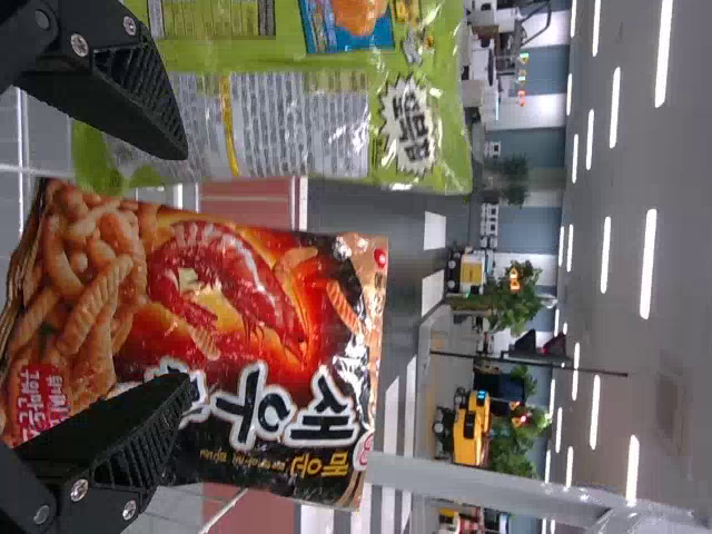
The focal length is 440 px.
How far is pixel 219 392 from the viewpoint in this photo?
0.750ft

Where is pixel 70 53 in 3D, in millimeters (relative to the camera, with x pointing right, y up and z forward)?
(-65, 47, 97)

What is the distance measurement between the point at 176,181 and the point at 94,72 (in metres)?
0.157

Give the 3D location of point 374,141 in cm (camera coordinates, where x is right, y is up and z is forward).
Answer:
(0.7, 6.7, 24.0)

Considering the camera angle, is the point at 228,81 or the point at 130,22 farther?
the point at 228,81

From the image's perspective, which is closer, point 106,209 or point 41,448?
point 41,448

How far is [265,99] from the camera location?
0.229 meters

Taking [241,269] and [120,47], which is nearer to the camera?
[120,47]

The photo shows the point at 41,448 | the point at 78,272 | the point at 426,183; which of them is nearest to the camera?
the point at 41,448

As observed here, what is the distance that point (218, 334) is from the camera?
22.6 cm

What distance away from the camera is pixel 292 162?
0.781 ft

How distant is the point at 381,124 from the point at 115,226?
0.146 metres

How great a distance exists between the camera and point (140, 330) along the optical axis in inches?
8.64

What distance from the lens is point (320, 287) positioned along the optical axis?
0.759 feet

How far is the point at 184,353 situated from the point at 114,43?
0.511 feet

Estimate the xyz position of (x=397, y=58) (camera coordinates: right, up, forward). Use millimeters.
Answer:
(20, 112, 236)

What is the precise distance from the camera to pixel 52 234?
8.06 inches

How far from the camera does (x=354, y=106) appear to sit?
232 millimetres

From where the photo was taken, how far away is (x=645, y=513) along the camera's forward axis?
233mm

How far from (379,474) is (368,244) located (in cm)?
15.2

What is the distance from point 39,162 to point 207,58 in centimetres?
10.7

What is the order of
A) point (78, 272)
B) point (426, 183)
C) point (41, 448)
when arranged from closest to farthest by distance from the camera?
point (41, 448) < point (78, 272) < point (426, 183)

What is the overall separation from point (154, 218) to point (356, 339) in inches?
4.81
